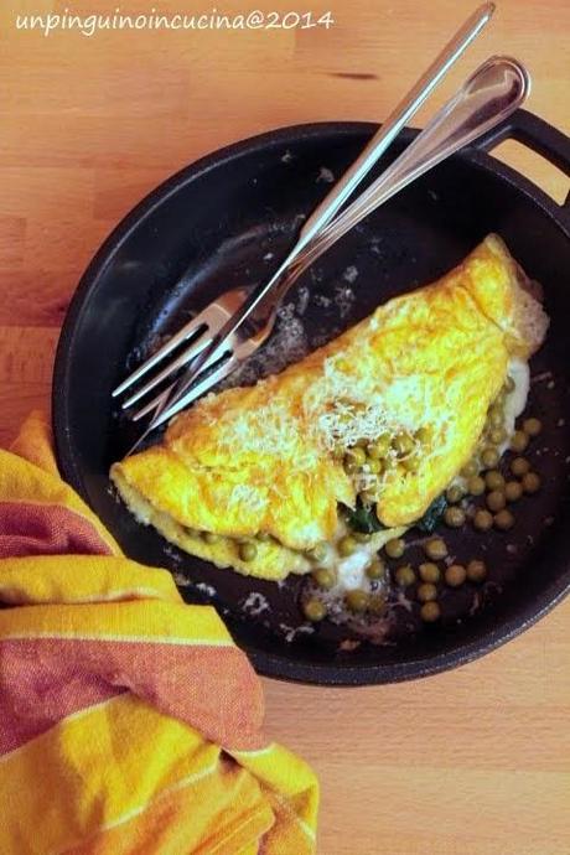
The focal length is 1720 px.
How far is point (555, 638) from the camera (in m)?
0.65
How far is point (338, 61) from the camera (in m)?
0.71
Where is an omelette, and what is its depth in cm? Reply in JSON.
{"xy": [345, 428], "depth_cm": 64.8}
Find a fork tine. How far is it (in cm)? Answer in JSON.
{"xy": [166, 393], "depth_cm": 67.2}
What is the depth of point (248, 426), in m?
0.65
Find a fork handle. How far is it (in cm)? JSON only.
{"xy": [431, 146], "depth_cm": 64.0}
